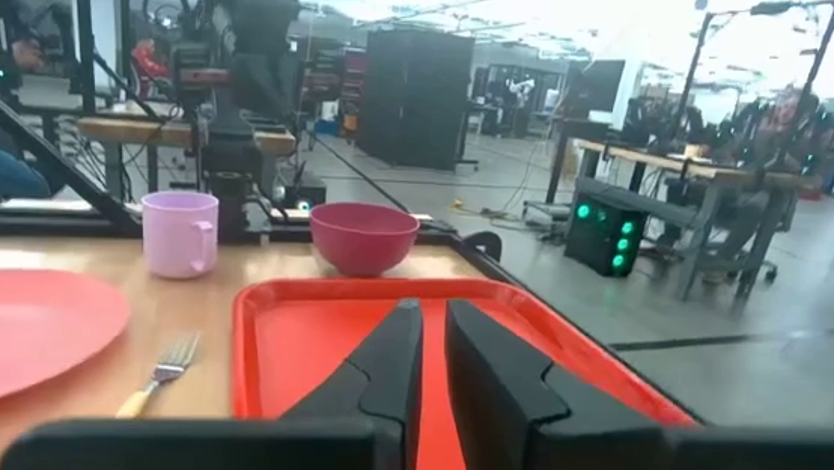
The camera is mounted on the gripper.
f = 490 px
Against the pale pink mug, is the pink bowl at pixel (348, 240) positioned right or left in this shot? right
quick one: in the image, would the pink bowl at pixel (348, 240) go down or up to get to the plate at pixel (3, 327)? down
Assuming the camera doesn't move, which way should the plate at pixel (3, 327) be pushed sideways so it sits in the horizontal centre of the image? right
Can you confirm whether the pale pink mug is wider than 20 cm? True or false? false
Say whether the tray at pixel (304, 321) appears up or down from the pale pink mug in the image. down
